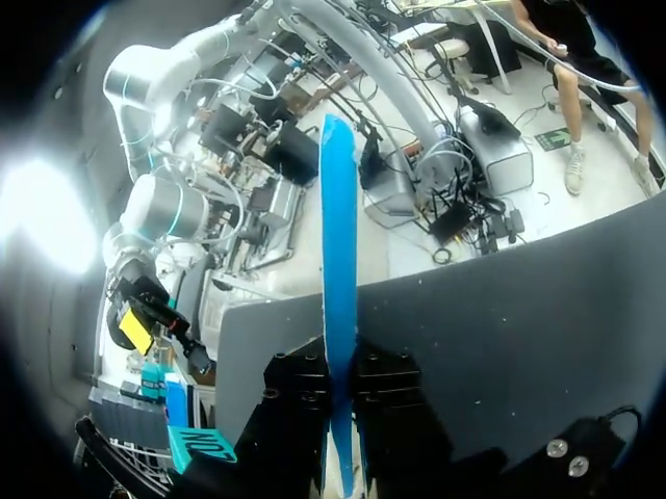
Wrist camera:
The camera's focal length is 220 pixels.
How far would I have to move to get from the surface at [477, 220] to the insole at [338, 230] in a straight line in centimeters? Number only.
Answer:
100.1
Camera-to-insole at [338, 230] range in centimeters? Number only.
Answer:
7.2
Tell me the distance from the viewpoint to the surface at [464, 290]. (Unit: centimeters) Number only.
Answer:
20.1
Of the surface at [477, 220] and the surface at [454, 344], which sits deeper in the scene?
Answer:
surface at [477, 220]
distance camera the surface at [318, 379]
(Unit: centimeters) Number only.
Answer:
7.2
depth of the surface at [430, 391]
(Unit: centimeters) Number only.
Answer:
17.4
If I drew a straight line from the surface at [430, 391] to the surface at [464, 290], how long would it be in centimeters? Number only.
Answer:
11.2
